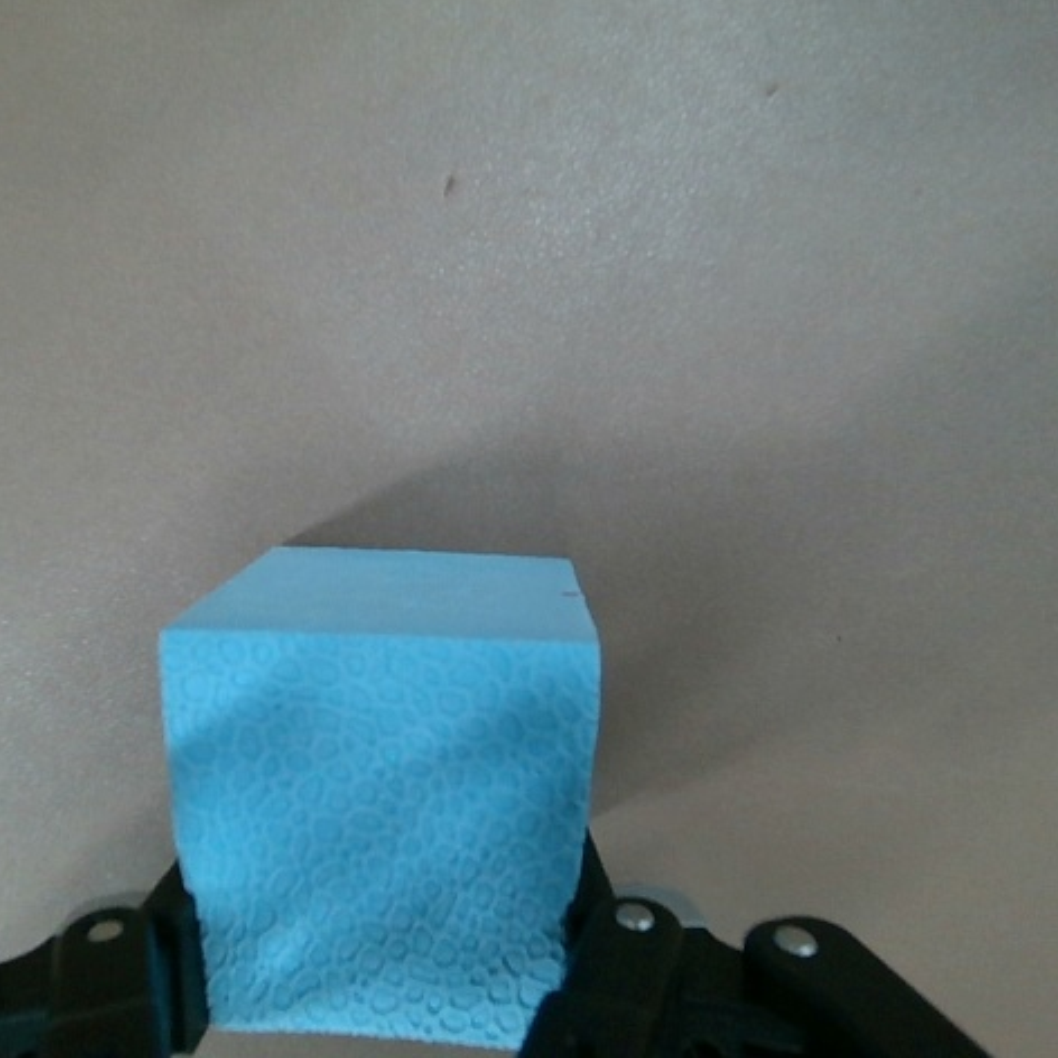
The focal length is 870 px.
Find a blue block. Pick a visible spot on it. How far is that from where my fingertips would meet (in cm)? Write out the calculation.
Where the fingertips would meet: at (396, 839), depth: about 16.4 cm
Blue block: at (382, 711), depth: about 11.8 cm
Forward = object depth - fingertip depth = 11.8 - 16.4 = -4.6 cm
Right of the fingertips: about 0.1 cm
Down from the fingertips: about -3.4 cm
Distance = sqrt(forward^2 + right^2 + down^2) = sqrt((-4.6)^2 + 0.1^2 + (-3.4)^2) = 5.7 cm
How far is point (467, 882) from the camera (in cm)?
12.2
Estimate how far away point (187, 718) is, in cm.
11.9
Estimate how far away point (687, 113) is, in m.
0.16
